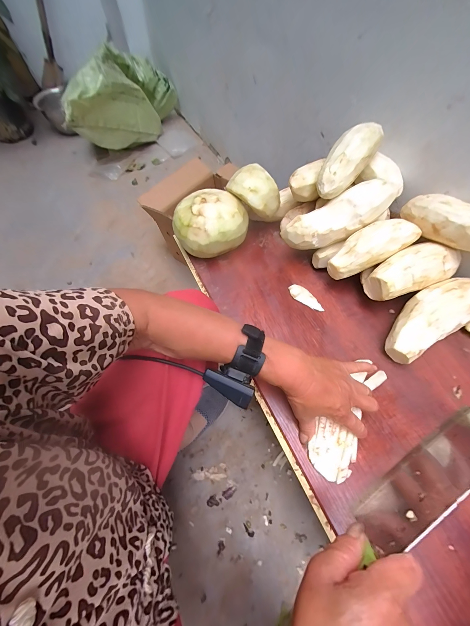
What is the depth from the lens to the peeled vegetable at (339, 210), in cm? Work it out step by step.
Edge pixels: (289, 246), (398, 187)
Physical span parallel to the image plane ~ 21.4 cm
Span in pixels = sqrt((398 - 289)**2 + (246 - 187)**2) = 124 px
Focal length ~ 250 px
Distance = focal length * physical span / span in pixels = 250 * 21.4 / 124 = 43.1 cm
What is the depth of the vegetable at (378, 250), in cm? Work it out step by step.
Edge pixels: (328, 273), (412, 222)
Physical span parallel to the image plane ~ 16.3 cm
Span in pixels = sqrt((412 - 328)**2 + (273 - 222)**2) = 98 px
Distance = focal length * physical span / span in pixels = 250 * 16.3 / 98 = 41.6 cm
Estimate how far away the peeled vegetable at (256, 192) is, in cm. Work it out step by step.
Edge pixels: (235, 171), (278, 208)
Physical span parallel to the image plane ~ 11.0 cm
Span in pixels = sqrt((278 - 235)**2 + (208 - 171)**2) = 57 px
Distance = focal length * physical span / span in pixels = 250 * 11.0 / 57 = 48.2 cm
